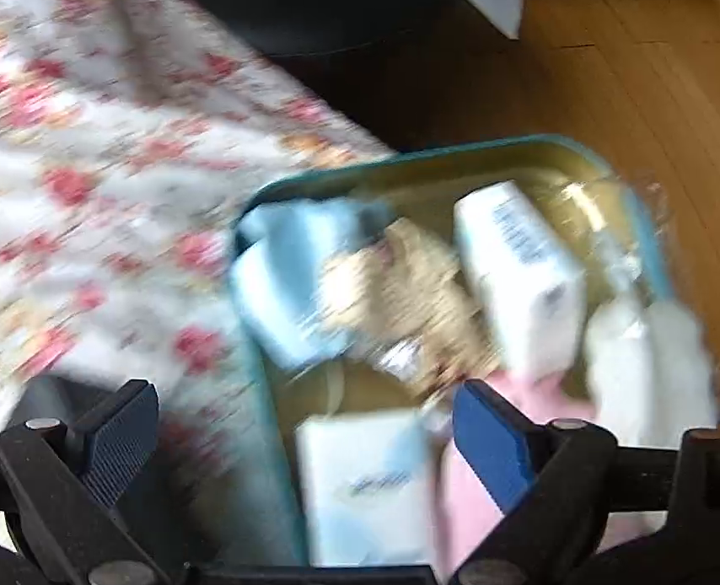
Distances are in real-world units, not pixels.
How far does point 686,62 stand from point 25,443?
1132 millimetres

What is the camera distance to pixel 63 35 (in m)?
0.32

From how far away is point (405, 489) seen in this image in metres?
0.23

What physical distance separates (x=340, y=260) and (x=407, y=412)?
66 millimetres

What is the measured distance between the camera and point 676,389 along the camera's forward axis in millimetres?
219

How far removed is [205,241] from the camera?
286 millimetres

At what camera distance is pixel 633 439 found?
8.22 inches

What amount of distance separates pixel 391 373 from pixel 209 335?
0.08 m

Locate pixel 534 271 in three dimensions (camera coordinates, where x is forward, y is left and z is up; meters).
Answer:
(0.228, -0.065, 0.007)

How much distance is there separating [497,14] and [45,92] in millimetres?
420

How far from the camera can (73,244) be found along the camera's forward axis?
262 mm

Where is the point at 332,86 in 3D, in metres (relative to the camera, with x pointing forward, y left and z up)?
(0.499, 0.021, 0.169)

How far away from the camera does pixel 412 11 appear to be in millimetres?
496

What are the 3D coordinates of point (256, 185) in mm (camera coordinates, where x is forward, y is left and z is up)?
(290, 48, 50)

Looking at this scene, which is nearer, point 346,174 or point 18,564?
point 18,564

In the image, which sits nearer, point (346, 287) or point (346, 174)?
point (346, 287)

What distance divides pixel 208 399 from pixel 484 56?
2.496 feet

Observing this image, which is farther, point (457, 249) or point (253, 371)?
point (457, 249)

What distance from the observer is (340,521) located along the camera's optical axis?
0.729ft

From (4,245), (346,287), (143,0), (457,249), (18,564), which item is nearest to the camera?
(18,564)

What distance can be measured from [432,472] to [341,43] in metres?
0.36

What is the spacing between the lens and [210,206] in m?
0.29

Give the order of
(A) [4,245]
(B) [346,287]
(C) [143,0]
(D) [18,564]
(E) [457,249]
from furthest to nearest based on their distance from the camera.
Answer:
1. (C) [143,0]
2. (E) [457,249]
3. (A) [4,245]
4. (B) [346,287]
5. (D) [18,564]
